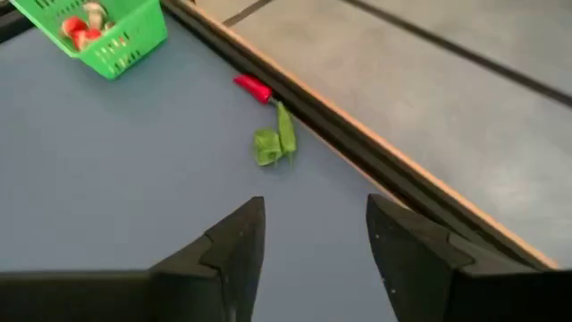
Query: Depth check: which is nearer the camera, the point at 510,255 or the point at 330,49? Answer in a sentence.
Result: Of the point at 510,255 and the point at 330,49, the camera is closer to the point at 510,255.
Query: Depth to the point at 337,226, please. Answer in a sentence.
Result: The point at 337,226 appears at a camera distance of 0.224 m.
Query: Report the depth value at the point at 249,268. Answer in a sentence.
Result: The camera is separated from the point at 249,268 by 0.078 m.
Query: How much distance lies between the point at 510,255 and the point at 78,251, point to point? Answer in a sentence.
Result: The direct distance between the point at 510,255 and the point at 78,251 works out to 0.322 m.
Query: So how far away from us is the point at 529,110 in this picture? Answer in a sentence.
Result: The distance between the camera and the point at 529,110 comes out to 1.113 m.
